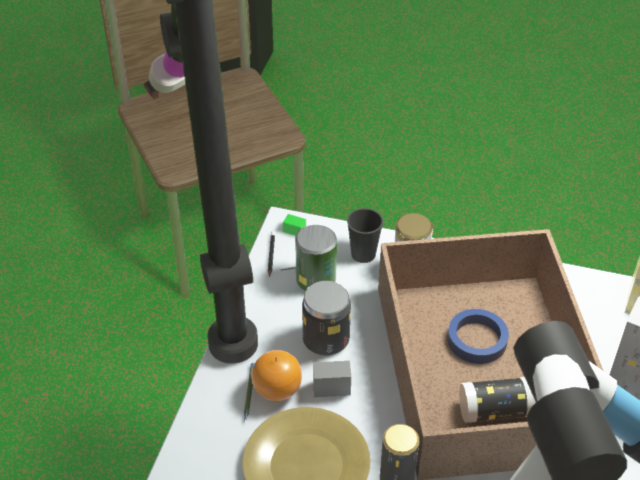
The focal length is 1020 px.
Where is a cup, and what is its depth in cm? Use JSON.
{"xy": [364, 233], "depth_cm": 184.2}
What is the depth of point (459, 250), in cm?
180.6
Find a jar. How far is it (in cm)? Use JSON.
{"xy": [326, 318], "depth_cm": 168.7}
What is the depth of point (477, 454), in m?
1.553
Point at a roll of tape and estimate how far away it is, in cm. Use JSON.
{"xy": [474, 352], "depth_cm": 172.9}
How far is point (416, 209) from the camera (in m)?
3.348
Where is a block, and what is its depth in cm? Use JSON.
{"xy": [332, 378], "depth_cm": 166.3}
